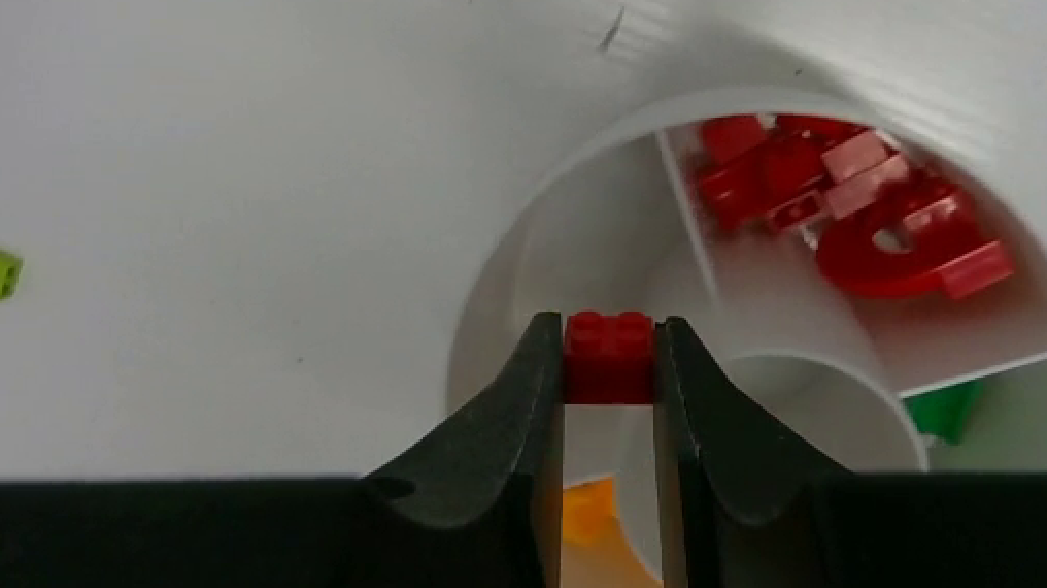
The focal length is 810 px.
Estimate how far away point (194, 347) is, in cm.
29.6
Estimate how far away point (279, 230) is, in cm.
28.2
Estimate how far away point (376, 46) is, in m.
0.264
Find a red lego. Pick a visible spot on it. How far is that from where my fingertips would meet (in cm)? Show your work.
Where the fingertips would meet: pixel (611, 328), depth ≈ 14.9 cm
Red lego: pixel (604, 349), depth ≈ 13.3 cm
Forward = object depth − fingertip depth = 13.3 − 14.9 = -1.6 cm
Right of the fingertips ≈ -0.1 cm
Down from the fingertips ≈ 0.1 cm
Total distance = √(forward² + right² + down²) = √((-1.6)² + (-0.1)² + 0.1²) = 1.6 cm
